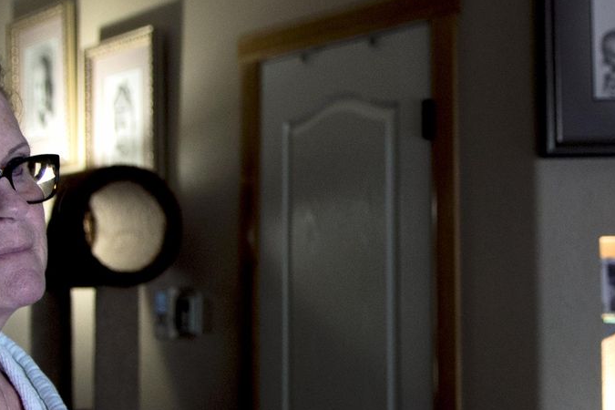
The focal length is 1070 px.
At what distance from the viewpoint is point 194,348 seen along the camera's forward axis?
3.61m

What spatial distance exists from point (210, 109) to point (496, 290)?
136 centimetres

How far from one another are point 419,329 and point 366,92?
66cm

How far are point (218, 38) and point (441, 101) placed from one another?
42.3 inches

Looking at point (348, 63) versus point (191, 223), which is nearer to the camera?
point (348, 63)

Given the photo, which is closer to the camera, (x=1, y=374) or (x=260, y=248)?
(x=1, y=374)

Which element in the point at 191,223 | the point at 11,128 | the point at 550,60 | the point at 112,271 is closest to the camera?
the point at 11,128

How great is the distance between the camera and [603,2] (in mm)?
2470

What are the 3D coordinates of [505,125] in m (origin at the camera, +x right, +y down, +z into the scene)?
(0.47, -0.19, 2.55)

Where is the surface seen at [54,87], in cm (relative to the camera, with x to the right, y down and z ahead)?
(-106, -49, 449)

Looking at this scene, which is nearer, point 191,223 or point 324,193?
point 324,193

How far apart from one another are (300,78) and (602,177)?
1033mm

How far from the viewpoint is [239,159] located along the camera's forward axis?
11.2 ft

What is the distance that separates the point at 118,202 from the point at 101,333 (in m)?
0.37

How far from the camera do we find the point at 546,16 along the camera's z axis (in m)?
2.45

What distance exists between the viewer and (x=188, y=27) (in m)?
3.66

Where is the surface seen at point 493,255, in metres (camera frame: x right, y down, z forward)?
(0.45, 0.12, 2.57)

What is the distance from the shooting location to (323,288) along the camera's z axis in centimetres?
307

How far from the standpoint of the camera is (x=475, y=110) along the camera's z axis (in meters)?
2.62

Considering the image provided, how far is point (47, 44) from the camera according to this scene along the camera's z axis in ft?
14.9

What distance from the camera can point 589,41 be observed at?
2.47 m

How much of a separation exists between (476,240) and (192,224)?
4.29ft

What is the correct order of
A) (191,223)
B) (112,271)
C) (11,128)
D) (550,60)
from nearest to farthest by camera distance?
(11,128) < (550,60) < (112,271) < (191,223)
